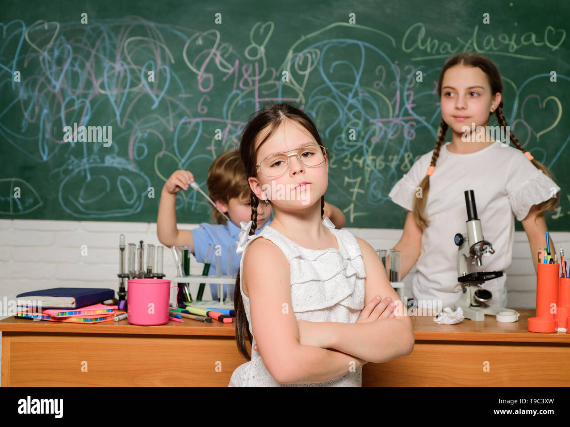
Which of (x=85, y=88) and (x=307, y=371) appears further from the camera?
(x=85, y=88)

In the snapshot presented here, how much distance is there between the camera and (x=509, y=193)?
1.83 meters

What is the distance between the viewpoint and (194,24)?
2.86m

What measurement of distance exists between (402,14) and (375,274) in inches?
86.2

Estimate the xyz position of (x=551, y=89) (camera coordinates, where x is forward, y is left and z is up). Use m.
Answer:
(2.86, -1.50, 0.70)

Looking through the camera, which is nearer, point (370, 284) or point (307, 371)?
point (307, 371)

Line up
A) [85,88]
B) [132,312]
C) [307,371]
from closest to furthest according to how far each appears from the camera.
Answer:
1. [307,371]
2. [132,312]
3. [85,88]

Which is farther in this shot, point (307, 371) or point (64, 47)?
point (64, 47)

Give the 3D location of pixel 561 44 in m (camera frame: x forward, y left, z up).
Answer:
(2.87, -1.56, 0.96)

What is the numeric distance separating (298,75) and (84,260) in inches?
62.6

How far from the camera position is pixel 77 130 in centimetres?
286

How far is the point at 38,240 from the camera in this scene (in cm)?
287

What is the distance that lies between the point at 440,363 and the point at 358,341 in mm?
516

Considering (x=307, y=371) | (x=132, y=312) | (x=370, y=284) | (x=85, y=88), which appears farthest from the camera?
(x=85, y=88)

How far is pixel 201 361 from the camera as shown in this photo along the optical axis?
4.61ft

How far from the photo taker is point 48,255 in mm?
2860

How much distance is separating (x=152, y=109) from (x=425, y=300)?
187cm

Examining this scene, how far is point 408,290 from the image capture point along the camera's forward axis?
288 cm

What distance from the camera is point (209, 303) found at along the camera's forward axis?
1.59 metres

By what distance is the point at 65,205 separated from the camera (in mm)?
2881

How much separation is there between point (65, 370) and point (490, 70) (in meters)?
1.72

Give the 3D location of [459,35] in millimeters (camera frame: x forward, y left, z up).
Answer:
(2858, -983, 1004)
